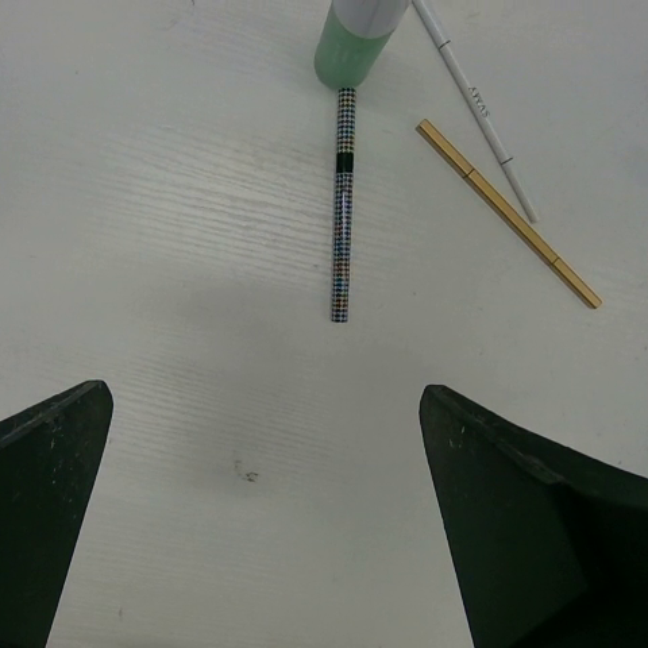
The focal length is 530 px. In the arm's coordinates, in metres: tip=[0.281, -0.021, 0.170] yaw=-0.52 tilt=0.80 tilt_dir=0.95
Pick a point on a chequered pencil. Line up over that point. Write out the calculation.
Chequered pencil: pixel (340, 203)
Where the gripper would land: (249, 338)
Gap right in the image ≈ 0.051 m
Gap up in the image ≈ 0.076 m
Image right, in the arm's axes = (cos(yaw), sin(yaw)) = (cos(-0.52), sin(-0.52)) = (0.868, -0.497)
Image up, in the arm's axes = (-sin(yaw), cos(yaw)) = (0.497, 0.868)
Move = gap right × image right + gap up × image up = 0.051 × (0.868, -0.497) + 0.076 × (0.497, 0.868) = (0.082, 0.041) m
New position = tip + move = (0.281, -0.021) + (0.082, 0.041) = (0.363, 0.020) m
Length of the move = √(0.082² + 0.041²) = 0.092 m
Lined up to begin with (within 0.02 m)? 0.092 ≥ 0.02, so no
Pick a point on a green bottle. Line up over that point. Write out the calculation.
Green bottle: pixel (358, 33)
Where the gripper would land: (249, 338)
Gap right in the image ≈ 0.045 m
Gap up in the image ≈ 0.137 m
Image right, in the arm's axes = (cos(yaw), sin(yaw)) = (cos(-0.52), sin(-0.52)) = (0.868, -0.497)
Image up, in the arm's axes = (-sin(yaw), cos(yaw)) = (0.497, 0.868)
Move = gap right × image right + gap up × image up = 0.045 × (0.868, -0.497) + 0.137 × (0.497, 0.868) = (0.107, 0.097) m
New position = tip + move = (0.281, -0.021) + (0.107, 0.097) = (0.388, 0.076) m
Length of the move = √(0.107² + 0.097²) = 0.144 m
Lined up to begin with (within 0.02 m)? 0.144 ≥ 0.02, so no
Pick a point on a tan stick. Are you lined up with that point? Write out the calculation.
Tan stick: pixel (506, 211)
Where the gripper would land: (249, 338)
Gap right in the image ≈ 0.148 m
Gap up in the image ≈ 0.073 m
Image right, in the arm's axes = (cos(yaw), sin(yaw)) = (cos(-0.52), sin(-0.52)) = (0.868, -0.497)
Image up, in the arm's axes = (-sin(yaw), cos(yaw)) = (0.497, 0.868)
Move = gap right × image right + gap up × image up = 0.148 × (0.868, -0.497) + 0.073 × (0.497, 0.868) = (0.165, -0.010) m
New position = tip + move = (0.281, -0.021) + (0.165, -0.010) = (0.446, -0.031) m
Length of the move = √(0.165² + (-0.010)²) = 0.165 m
Lined up (within 0.02 m)? 0.165 ≥ 0.02, so no
